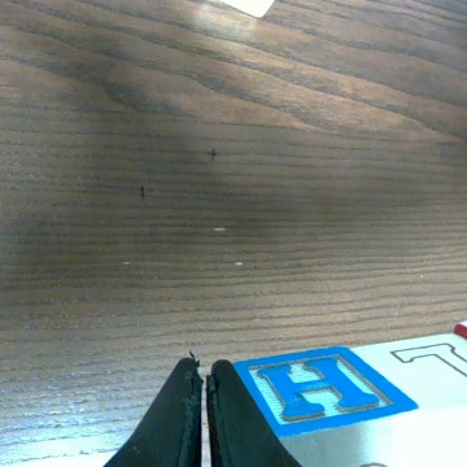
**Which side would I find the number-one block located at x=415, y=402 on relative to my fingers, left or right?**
Right for the number-one block located at x=415, y=402.

